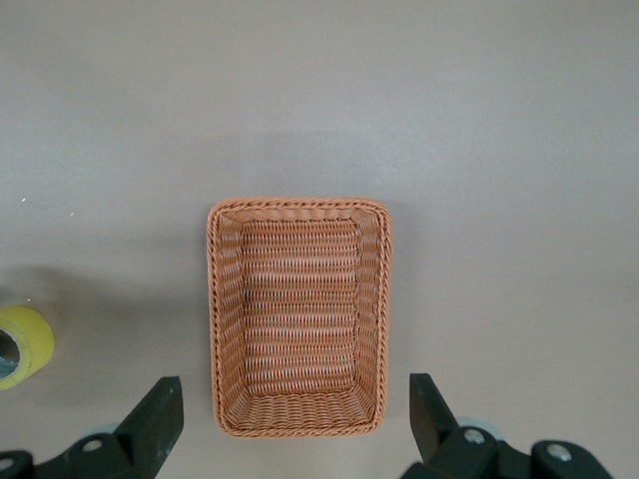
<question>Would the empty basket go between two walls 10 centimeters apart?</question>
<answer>no</answer>
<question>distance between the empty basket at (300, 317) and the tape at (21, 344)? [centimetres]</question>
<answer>about 38.9 centimeters</answer>
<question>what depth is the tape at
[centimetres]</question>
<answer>about 53.2 centimeters</answer>
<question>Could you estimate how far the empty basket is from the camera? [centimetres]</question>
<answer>about 58.1 centimeters</answer>
